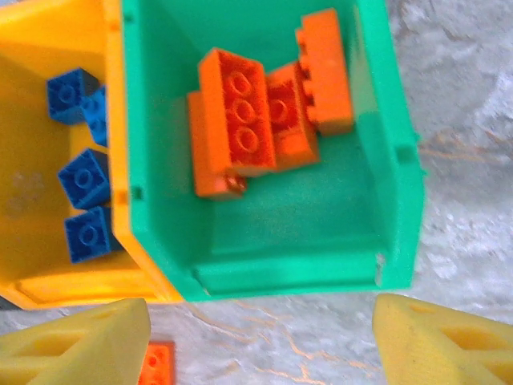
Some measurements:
[request] If the arm is centered on the blue lego at pixel (66,88) and needs to be centered on the orange brick at pixel (232,79), does it move right or left in the camera view?
[reply] right
[request] If the image is rotated 180 degrees, which side of the orange brick at pixel (232,79) does the blue lego at pixel (66,88) end up on: left or right?
[reply] right
[request] Should someone behind the camera, looking the same way, grab the yellow bin at pixel (50,38) with their left or right hand if they want to reach across their body?
[reply] right
